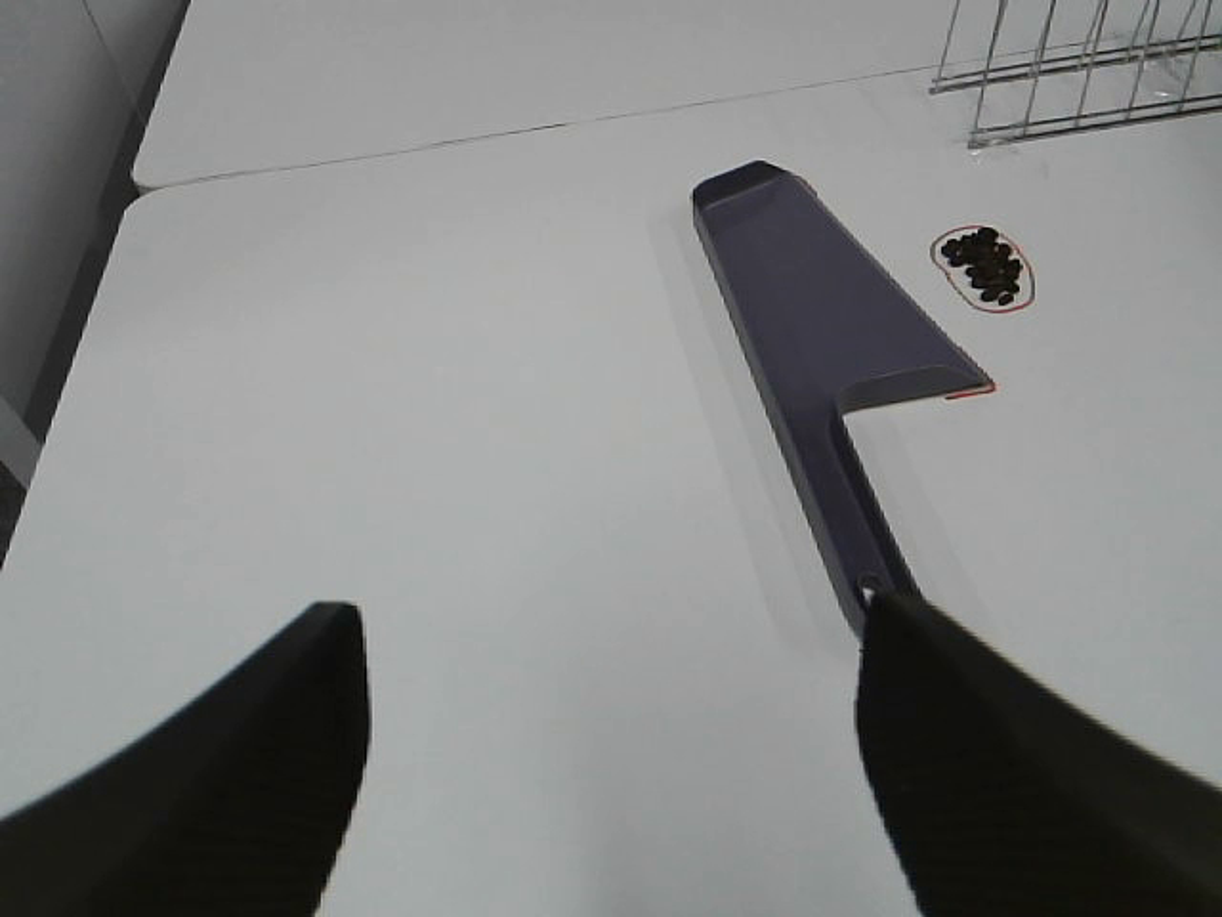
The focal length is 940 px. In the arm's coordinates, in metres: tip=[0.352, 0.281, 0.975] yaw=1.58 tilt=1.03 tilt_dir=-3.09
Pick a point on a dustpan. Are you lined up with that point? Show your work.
Dustpan: at (821, 304)
Where the gripper would land if it went straight down: below the picture
Gap right in the picture ≈ 0.107 m
Gap up in the picture ≈ 0.318 m
Picture right, in the arm's axes = (cos(yaw), sin(yaw)) = (cos(1.58), sin(1.58)) = (-0.009, 1.000)
Picture up, in the arm's axes = (-sin(yaw), cos(yaw)) = (-1.000, -0.009)
Move = gap right * picture right + gap up * picture up = 0.107 * (-0.009, 1.000) + 0.318 * (-1.000, -0.009) = (-0.319, 0.104) m
New position = tip + move = (0.352, 0.281) + (-0.319, 0.104) = (0.033, 0.385) m
Distance to move = sqrt((-0.319)^2 + 0.104^2) = 0.336 m
Lined up (within 0.02 m)? 0.336 >= 0.02, so no
